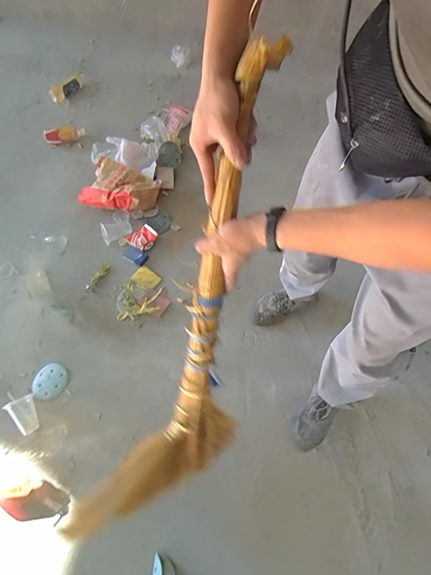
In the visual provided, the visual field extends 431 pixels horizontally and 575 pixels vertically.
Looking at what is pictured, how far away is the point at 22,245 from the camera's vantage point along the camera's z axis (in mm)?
1297

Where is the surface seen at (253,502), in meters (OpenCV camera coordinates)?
(0.112, 0.627, 0.941)

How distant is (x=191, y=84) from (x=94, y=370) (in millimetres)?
1468

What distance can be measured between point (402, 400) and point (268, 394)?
0.42 metres

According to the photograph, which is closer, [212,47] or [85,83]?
[212,47]

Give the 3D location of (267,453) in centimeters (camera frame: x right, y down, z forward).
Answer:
(16.1, 51.4, 99.7)

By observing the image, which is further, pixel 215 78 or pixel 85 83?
pixel 85 83

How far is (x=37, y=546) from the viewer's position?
3.042ft

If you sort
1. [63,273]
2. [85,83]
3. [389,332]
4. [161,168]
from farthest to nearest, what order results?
[85,83] → [161,168] → [63,273] → [389,332]

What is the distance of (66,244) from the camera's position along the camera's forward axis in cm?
129.8

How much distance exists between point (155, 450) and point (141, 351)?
1.400 ft

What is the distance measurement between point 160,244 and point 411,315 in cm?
97.5

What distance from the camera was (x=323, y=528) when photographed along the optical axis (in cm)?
89.4

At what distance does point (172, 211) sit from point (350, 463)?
3.644 feet

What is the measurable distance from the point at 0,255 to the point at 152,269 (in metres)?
0.61

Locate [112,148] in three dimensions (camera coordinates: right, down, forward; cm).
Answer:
(-48.1, -64.7, 150.5)

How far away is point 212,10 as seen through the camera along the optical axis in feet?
1.24

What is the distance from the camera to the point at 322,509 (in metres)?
0.91

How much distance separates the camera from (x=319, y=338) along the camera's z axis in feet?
3.70

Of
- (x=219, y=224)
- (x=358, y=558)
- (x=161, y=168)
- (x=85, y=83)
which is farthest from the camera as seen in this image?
(x=85, y=83)

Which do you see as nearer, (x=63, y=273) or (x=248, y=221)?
(x=248, y=221)

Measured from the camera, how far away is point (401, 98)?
353 millimetres

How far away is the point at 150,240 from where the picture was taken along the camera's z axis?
4.195 feet
